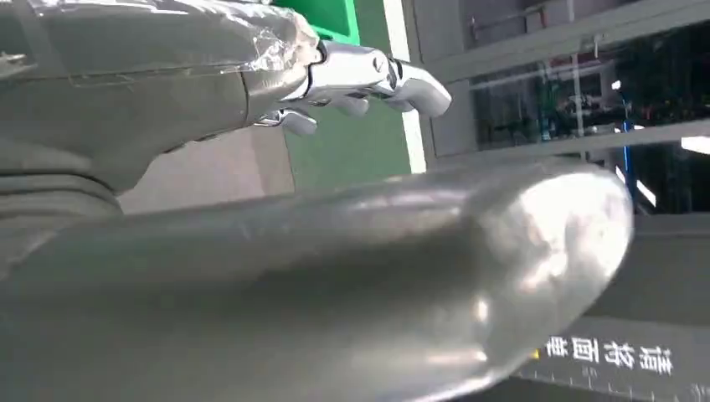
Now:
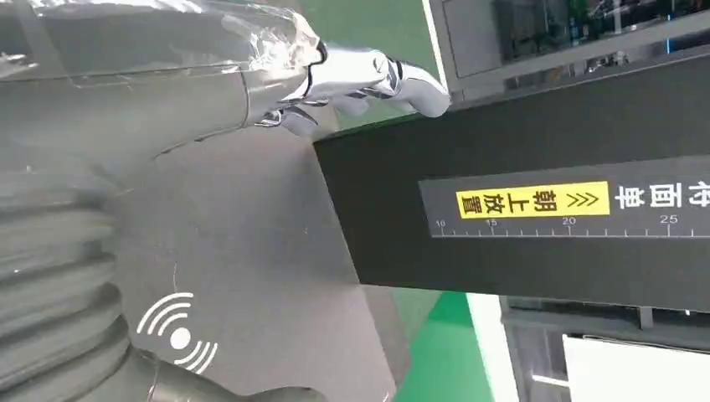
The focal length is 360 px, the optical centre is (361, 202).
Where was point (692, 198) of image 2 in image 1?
[607, 355]
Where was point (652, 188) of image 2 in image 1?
[574, 340]
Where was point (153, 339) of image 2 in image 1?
out of view
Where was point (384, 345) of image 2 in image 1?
out of view
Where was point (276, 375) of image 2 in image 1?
out of view
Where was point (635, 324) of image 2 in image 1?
out of view
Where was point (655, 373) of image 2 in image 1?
out of view
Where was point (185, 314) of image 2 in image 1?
out of view
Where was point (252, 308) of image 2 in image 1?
out of view
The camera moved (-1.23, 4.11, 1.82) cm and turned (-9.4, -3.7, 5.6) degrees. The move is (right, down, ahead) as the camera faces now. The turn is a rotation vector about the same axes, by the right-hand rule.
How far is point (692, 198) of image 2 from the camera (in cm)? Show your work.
Same point in image 1: (607, 355)
Lens distortion: small
Without the rotation = (607, 355) rotated by (9.4, 3.7, -5.6) degrees = (640, 270)
Parallax in y = 270 - 198 = 72 px
Pixels from centre = 270 - 202 = 68 px
Depth = (focal length * move down - pixels from centre * move ahead) / parallax = (360 * 4.11 - 68 * 1.82) / 72 = (1479.6 - 123.76) / 72 = 1355.84 / 72 = 18.8 cm
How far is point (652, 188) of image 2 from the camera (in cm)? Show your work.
Same point in image 1: (574, 340)
Lens distortion: small
Without the rotation = (574, 340) rotated by (9.4, 3.7, -5.6) degrees = (606, 258)
Parallax in y = 258 - 188 = 70 px
Pixels from centre = 258 - 202 = 56 px
Depth = (focal length * move down - pixels from centre * move ahead) / parallax = (360 * 4.11 - 56 * 1.82) / 70 = (1479.6 - 101.92) / 70 = 1377.68 / 70 = 19.7 cm
